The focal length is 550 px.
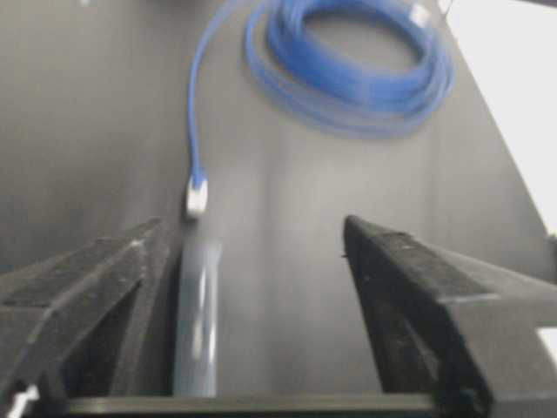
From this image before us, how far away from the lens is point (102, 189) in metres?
0.371

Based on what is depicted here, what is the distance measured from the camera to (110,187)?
0.373 metres

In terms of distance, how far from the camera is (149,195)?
0.373m

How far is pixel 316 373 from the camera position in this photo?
13.13 inches

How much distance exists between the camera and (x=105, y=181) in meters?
0.374

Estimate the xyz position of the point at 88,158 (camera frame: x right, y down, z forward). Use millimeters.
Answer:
(-122, -32, 378)

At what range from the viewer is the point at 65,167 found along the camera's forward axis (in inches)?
14.57

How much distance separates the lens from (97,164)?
37.7cm

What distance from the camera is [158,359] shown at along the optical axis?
0.319 metres

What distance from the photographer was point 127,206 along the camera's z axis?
36.8 centimetres
